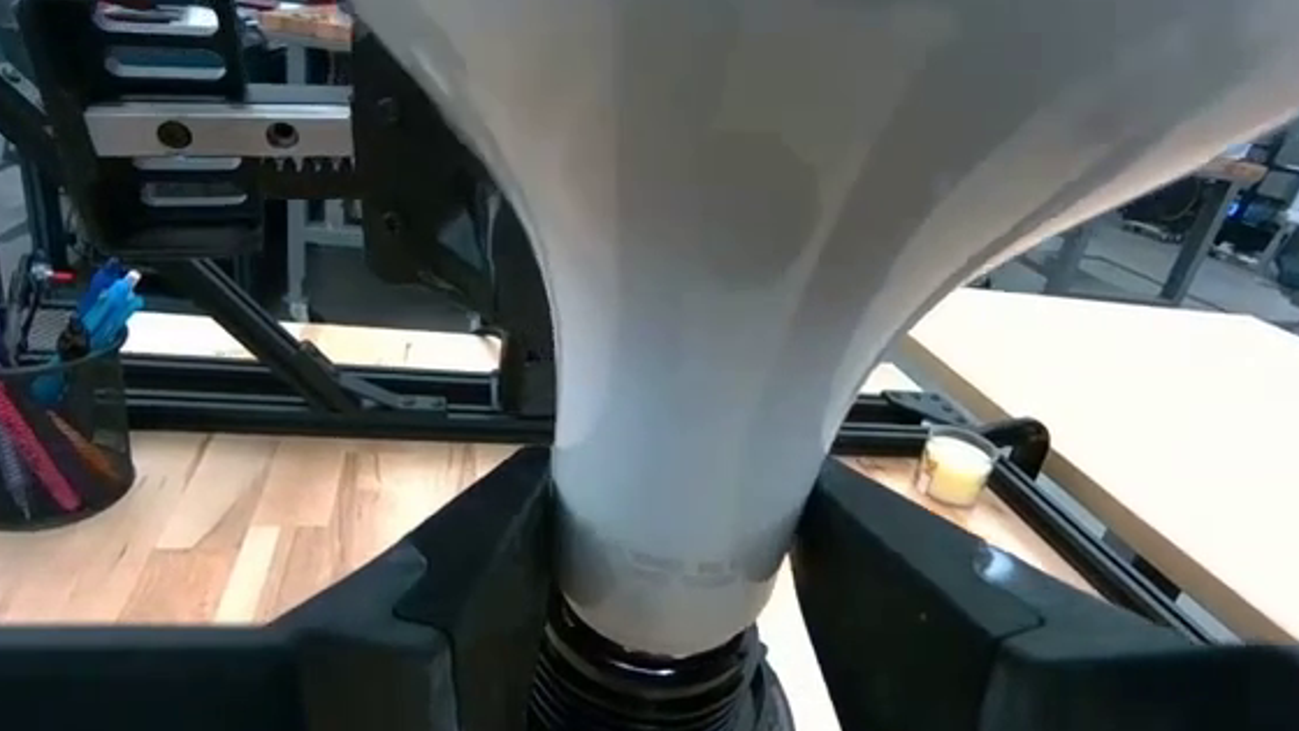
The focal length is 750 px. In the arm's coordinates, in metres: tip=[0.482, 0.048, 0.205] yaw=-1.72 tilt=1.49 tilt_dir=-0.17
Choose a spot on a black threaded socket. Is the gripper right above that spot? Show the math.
Black threaded socket: at (643, 690)
Spot straight below the gripper: below the picture
Error right in the picture ≈ -0.002 m
Error up in the picture ≈ -0.022 m (measured parallel to the ground, though from here the point appears above the landing spot)
Picture right, in the arm's axes = (cos(yaw), sin(yaw)) = (cos(-1.72), sin(-1.72)) = (-0.149, -0.989)
Picture up, in the arm's axes = (-sin(yaw), cos(yaw)) = (0.989, -0.149)
Move = error right · picture right + error up · picture up = -0.002 · (-0.149, -0.989) + (-0.022) · (0.989, -0.149) = (-0.021, 0.005) m
Target = tip + move = (0.482, 0.048) + (-0.021, 0.005) = (0.461, 0.053) m
Distance to move = √((-0.021)² + 0.005²) = 0.022 m
Lined up (within 0.02 m)? 0.022 ≥ 0.02, so no
